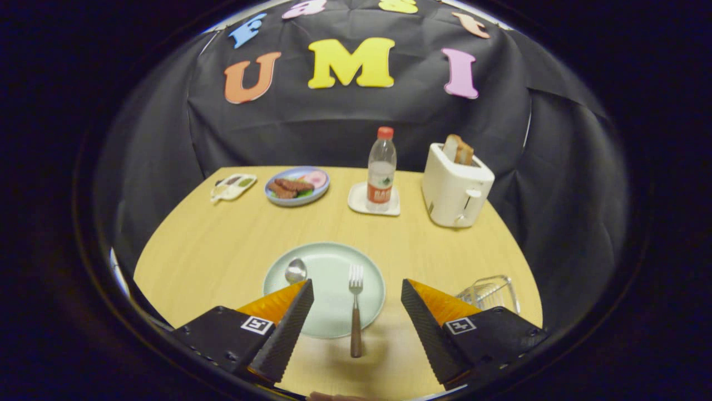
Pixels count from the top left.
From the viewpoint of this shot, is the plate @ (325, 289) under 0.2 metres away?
No
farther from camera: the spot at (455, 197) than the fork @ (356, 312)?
Yes
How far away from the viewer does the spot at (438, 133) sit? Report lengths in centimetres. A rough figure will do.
Roughly 65 centimetres
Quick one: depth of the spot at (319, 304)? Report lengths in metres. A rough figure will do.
Roughly 0.24 metres
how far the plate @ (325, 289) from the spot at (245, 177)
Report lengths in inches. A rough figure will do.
Roughly 21 inches
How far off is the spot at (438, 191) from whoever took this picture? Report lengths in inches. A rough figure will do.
Roughly 15 inches
